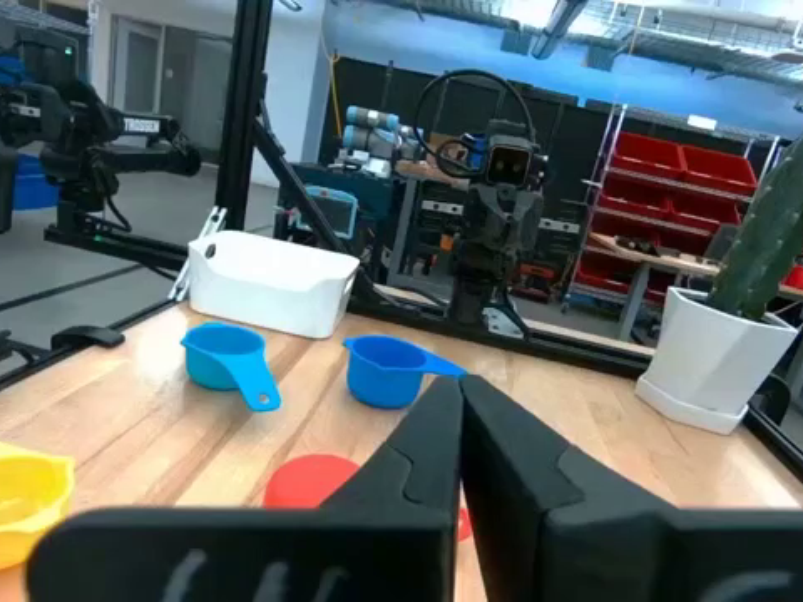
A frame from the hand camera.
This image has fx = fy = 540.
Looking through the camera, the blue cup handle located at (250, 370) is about 45.0 cm away.
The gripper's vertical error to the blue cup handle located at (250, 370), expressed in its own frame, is 15.4 cm down.
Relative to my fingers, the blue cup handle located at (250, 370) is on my left.
